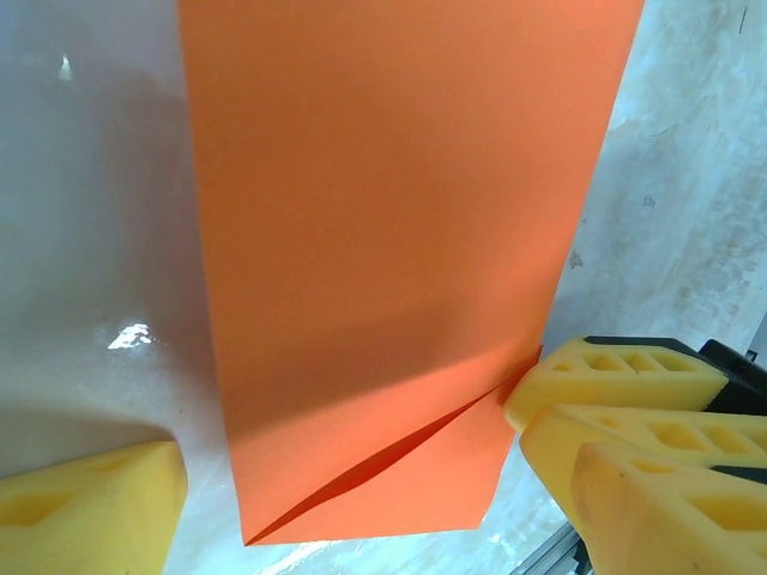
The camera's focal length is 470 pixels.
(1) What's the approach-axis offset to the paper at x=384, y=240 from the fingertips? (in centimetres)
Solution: 2.7 cm from the fingertips.
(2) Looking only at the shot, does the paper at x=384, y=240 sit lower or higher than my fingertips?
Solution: The paper at x=384, y=240 is higher in the shot.
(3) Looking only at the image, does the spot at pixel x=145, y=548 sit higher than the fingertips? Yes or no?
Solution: No.
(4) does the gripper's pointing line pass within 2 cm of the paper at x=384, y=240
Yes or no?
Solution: No
